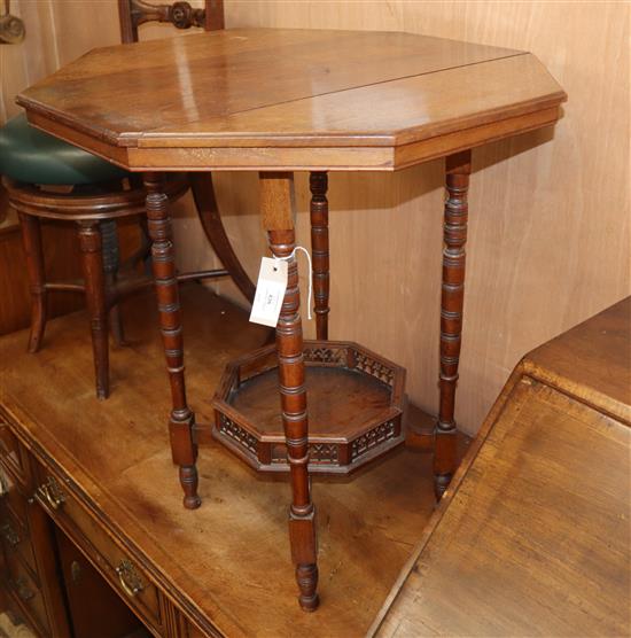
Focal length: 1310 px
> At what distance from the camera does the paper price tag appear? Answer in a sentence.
Seen from the camera, the paper price tag lies at a depth of 1.83 metres.
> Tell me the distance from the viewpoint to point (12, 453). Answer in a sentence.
Seen from the camera, point (12, 453) lies at a depth of 2.75 metres.
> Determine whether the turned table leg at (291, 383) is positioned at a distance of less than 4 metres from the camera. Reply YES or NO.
YES.
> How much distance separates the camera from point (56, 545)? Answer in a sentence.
From the viewpoint of this photo, point (56, 545) is 2.79 metres away.
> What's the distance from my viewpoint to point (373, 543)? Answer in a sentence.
The camera sees point (373, 543) at a depth of 2.22 metres.
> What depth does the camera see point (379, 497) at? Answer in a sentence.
The z-distance from the camera to point (379, 497) is 2.35 metres.
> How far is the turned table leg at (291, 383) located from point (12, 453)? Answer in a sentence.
The straight-line distance between the turned table leg at (291, 383) and point (12, 453) is 1.08 metres.
